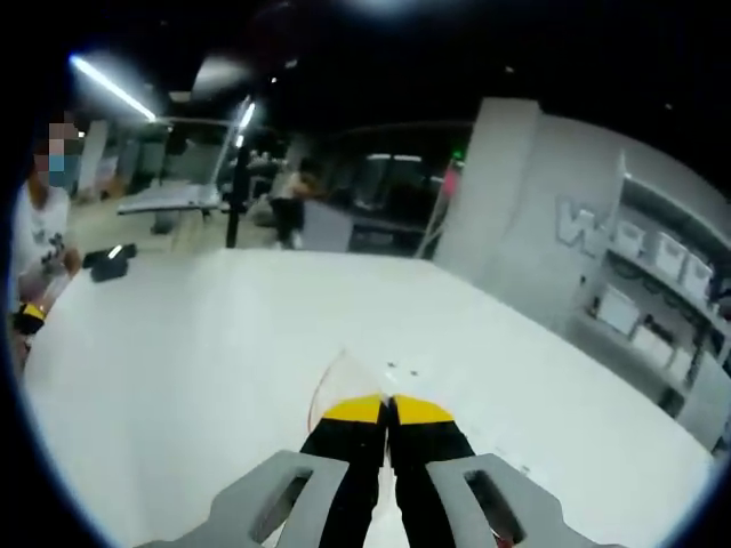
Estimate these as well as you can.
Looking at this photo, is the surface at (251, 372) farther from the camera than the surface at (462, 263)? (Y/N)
N.

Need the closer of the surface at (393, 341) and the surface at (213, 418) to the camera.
surface at (213, 418)

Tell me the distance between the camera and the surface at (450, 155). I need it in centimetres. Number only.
264.4

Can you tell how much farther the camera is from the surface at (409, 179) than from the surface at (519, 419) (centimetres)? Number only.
282.0

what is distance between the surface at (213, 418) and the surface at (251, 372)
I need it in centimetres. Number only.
7.9

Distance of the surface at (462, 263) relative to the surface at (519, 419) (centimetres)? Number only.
229.6

